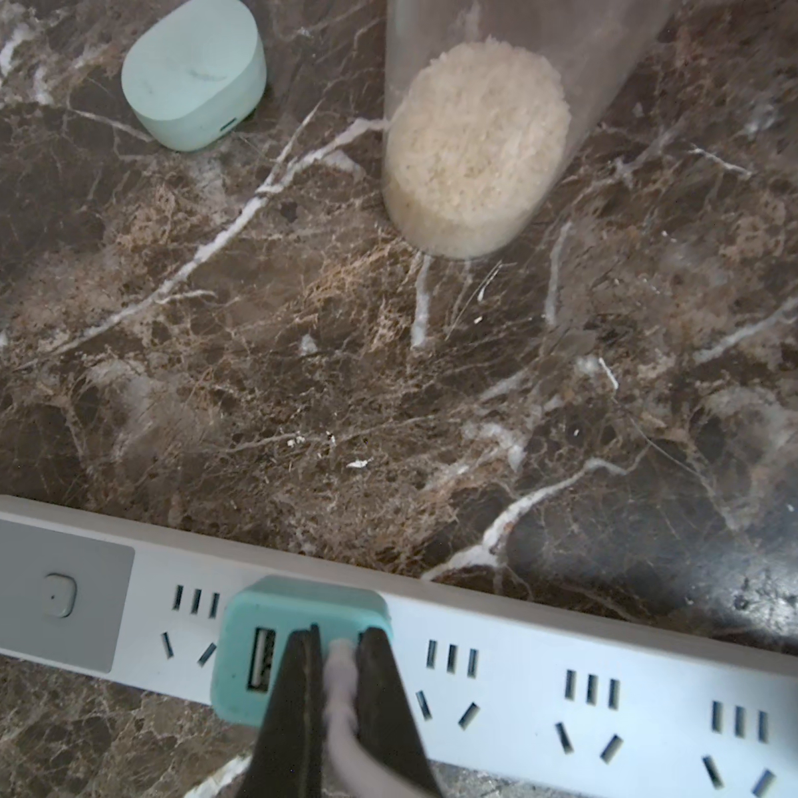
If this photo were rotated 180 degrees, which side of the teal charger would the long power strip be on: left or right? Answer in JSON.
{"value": "left"}
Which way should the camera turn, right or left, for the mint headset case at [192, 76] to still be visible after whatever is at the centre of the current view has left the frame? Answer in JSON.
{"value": "left"}
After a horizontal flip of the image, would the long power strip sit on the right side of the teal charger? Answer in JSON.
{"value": "no"}
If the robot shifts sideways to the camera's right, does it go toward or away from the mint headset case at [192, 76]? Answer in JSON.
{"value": "away from"}
